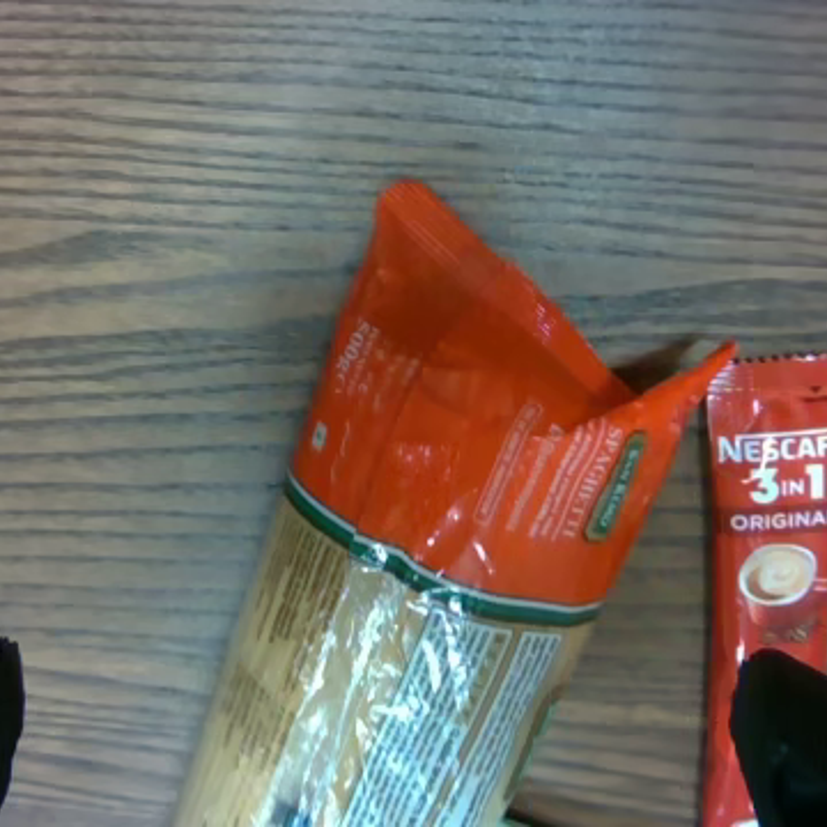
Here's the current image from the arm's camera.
Please check if the fingers are aligned to the packet @ <481, 462> within 3 cm. (Y/N) Y.
Forward gap along the gripper's pointing direction between gripper tips and the packet @ <481, 462>, in centimeters? Round it. Digits only. 6
